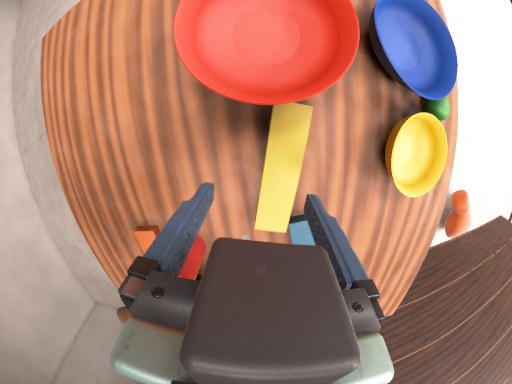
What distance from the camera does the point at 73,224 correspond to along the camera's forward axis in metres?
1.356

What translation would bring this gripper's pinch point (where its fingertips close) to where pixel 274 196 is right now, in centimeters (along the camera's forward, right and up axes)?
(7.5, 2.0, -0.1)

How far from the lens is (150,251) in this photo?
8.0cm

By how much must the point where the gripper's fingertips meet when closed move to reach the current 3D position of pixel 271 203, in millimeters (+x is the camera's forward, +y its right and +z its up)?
(79, 16, -10)

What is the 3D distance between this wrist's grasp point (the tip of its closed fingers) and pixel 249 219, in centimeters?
11.7

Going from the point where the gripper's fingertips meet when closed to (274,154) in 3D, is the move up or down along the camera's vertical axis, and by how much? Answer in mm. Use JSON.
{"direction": "up", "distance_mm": 48}

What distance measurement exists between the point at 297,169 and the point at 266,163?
0.125 feet

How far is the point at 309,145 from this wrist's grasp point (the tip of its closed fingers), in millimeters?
110

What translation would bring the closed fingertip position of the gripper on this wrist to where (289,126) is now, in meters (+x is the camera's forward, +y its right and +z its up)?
(0.039, 0.034, 0.078)

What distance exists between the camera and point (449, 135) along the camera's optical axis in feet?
0.675

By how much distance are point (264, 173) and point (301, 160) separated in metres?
0.047

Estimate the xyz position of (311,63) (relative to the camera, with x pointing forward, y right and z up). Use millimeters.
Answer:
(177, 62, 143)

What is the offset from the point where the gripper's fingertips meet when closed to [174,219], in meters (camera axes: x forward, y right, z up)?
(-0.062, -0.051, -0.012)

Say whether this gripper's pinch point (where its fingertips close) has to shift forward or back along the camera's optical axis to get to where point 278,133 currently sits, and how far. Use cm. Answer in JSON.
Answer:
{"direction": "forward", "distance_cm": 4.3}

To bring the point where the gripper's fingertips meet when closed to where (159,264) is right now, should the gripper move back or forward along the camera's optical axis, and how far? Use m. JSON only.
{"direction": "back", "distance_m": 0.096}

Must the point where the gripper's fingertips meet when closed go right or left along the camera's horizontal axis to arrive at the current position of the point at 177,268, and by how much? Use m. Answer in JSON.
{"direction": "left", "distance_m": 0.043}

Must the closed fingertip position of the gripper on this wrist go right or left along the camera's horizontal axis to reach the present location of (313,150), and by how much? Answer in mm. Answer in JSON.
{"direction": "right", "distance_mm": 70}

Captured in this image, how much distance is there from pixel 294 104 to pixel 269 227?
0.161 metres

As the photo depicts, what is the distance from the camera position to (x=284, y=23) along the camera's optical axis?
0.540 feet

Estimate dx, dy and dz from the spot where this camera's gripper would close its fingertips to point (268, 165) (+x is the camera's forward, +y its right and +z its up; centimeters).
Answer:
(5.9, 1.1, 3.6)
